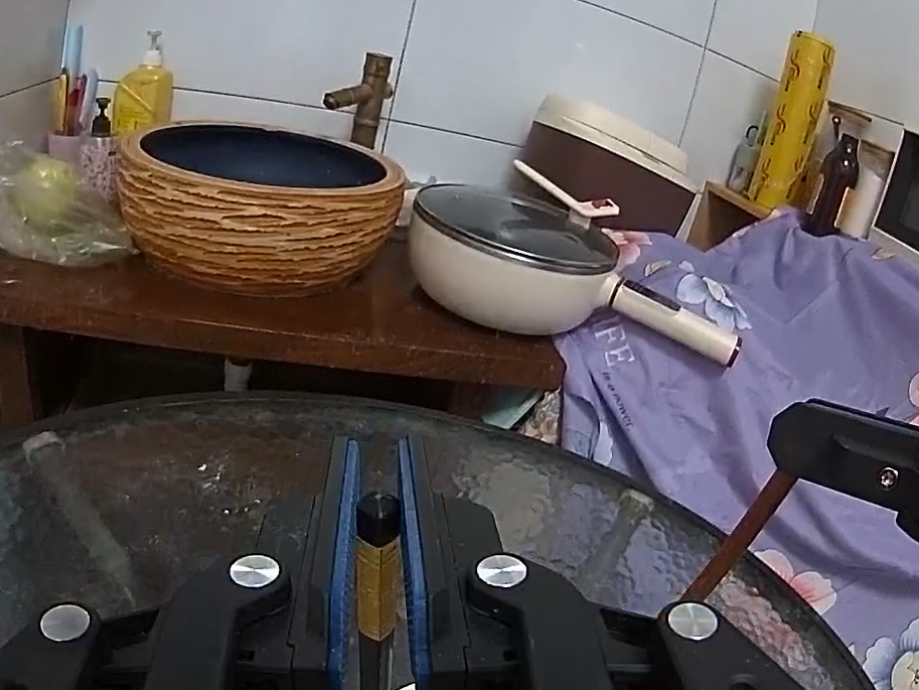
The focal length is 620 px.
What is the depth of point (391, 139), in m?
1.08
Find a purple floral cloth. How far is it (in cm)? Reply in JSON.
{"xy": [837, 320], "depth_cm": 77.3}
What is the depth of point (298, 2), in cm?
95.6
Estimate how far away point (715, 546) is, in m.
0.47
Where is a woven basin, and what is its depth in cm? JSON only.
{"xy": [234, 208], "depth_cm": 64.6}
